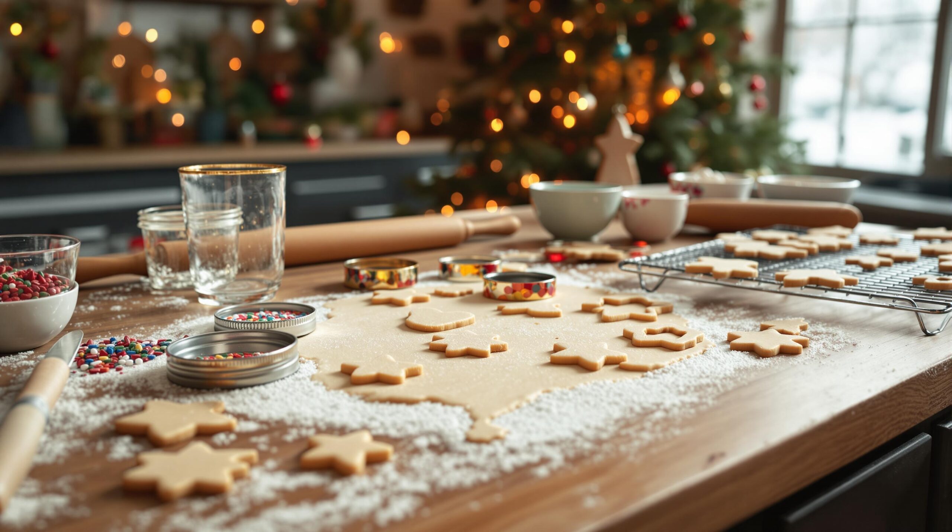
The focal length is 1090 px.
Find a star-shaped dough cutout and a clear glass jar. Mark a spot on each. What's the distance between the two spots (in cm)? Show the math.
Star-shaped dough cutout: pixel (189, 470), depth ~ 57.8 cm
Clear glass jar: pixel (234, 230), depth ~ 85.2 cm
Offset in the image plane ~ 14.1 cm
Depth offset = 85.2 - 57.8 = 27.4 cm
Distance = sqrt(offset in the image plane**2 + depth offset**2) = sqrt(14.1**2 + 27.4**2) = 30.8 cm
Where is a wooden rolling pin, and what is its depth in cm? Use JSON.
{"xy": [324, 241], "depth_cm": 103.2}
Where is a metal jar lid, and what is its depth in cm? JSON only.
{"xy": [232, 368], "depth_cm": 67.6}
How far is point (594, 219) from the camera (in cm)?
112.9
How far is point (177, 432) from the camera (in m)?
0.615
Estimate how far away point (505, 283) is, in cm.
88.2
